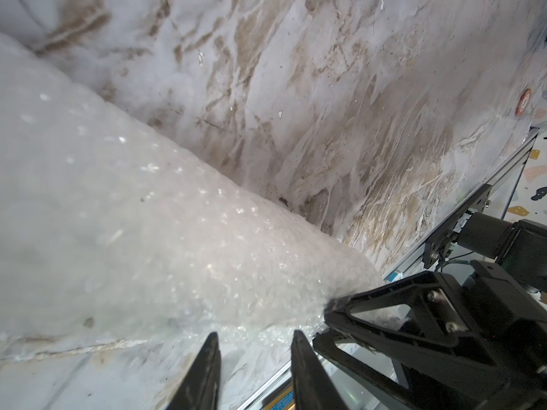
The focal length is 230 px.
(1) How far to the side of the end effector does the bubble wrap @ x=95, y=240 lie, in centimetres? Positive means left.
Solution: +5.5
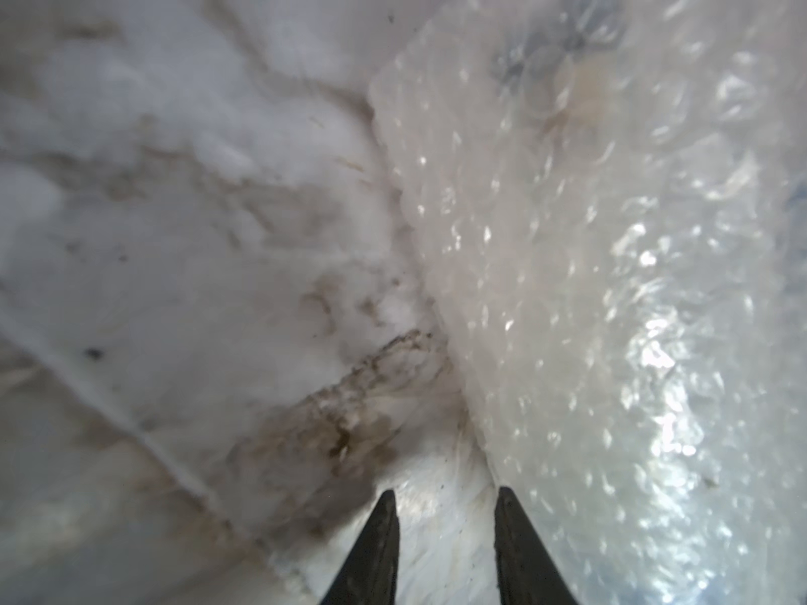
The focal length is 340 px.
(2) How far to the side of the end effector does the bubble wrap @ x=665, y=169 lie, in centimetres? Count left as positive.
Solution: -4.1
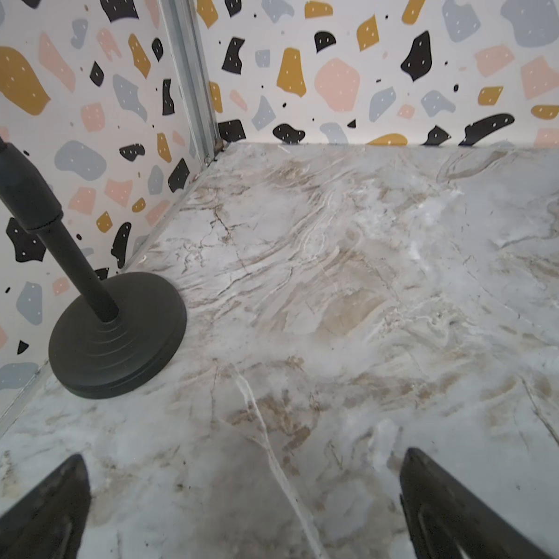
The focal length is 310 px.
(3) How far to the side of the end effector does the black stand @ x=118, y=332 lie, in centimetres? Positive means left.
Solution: +9.7
